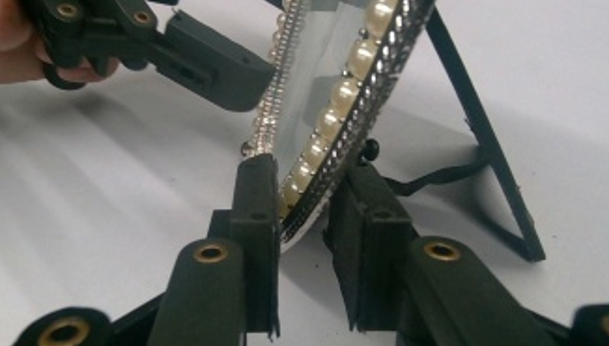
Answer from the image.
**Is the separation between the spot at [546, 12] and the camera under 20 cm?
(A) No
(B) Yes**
A

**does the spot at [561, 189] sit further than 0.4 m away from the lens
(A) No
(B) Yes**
A

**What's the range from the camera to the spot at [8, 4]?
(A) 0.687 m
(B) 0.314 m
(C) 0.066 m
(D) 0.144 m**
D

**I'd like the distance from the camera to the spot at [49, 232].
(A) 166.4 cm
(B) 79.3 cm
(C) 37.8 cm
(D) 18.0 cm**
D

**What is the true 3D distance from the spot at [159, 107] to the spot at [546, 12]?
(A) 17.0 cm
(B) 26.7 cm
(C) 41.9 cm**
B

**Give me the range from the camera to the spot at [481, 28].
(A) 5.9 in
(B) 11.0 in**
B

